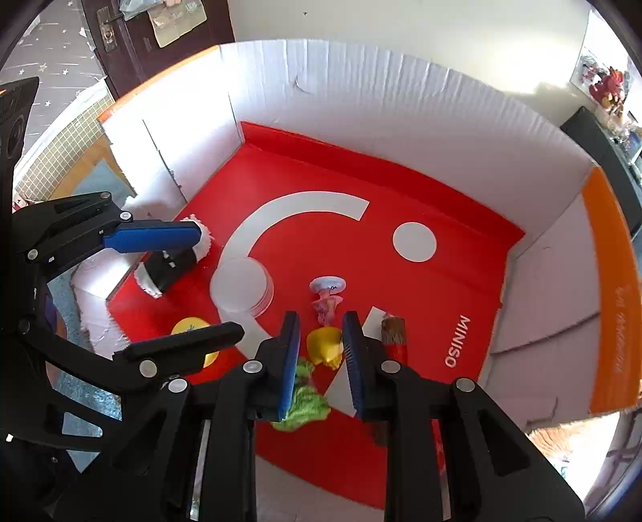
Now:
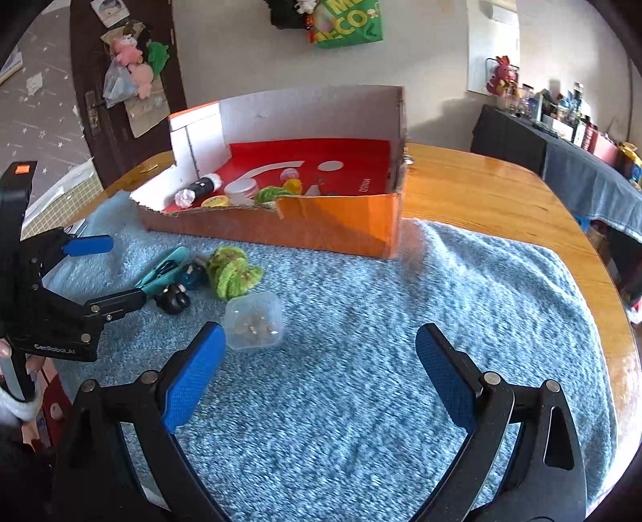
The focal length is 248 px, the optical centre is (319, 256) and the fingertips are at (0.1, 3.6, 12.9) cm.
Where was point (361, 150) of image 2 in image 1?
[459, 220]
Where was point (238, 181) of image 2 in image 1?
[240, 246]
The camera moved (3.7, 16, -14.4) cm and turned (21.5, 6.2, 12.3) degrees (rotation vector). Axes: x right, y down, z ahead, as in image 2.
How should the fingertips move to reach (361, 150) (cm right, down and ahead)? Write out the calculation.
In image 1: (459, 220)
Lens distortion: noticeable, but triangulation still works here
Corrected for the turn = (459, 220) rotated by (-21.5, -6.2, -12.3) degrees = (425, 288)
Parallax in y = 288 − 150 = 138 px
Pixels from centre = 288 − 256 = 32 px
Depth = (focal length × move down − pixels from centre × move ahead) / parallax = (248 × 16 − 32 × (-14.4)) / 138 = (3968 − (-460.8)) / 138 = 4428.8 / 138 = 32.1 cm
Right of the camera ≈ 5.9 cm
Down from the camera ≈ -14.8 cm
From the fingertips = (right, down, depth) − fingertips = (5.9, -14.8, 32.1) − (0.1, 3.6, 12.9) = (5.8, -18.4, 19.2) cm
Between the fingers? no
